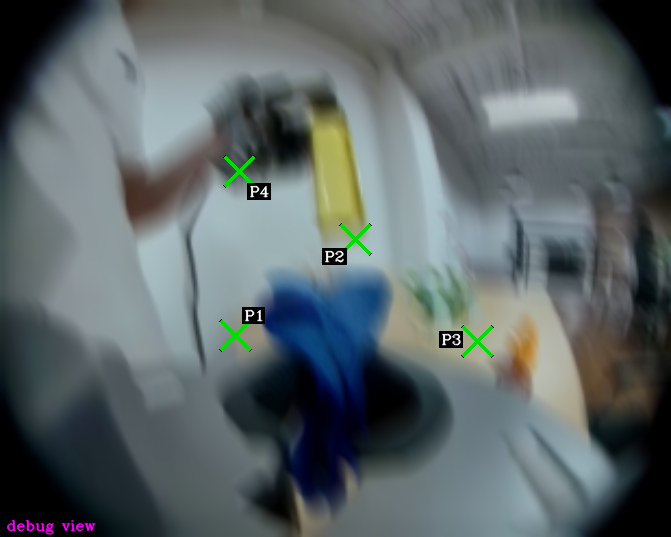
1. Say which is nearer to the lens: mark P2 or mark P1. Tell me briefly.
That would be mark P1.
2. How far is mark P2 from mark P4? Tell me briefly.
Looks like 89.6 cm.
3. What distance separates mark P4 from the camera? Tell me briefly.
The camera is 16.6 cm from mark P4.
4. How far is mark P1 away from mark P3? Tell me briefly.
I'd say 71.5 cm.
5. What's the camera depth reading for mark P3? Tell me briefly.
The depth is 30.0 cm.
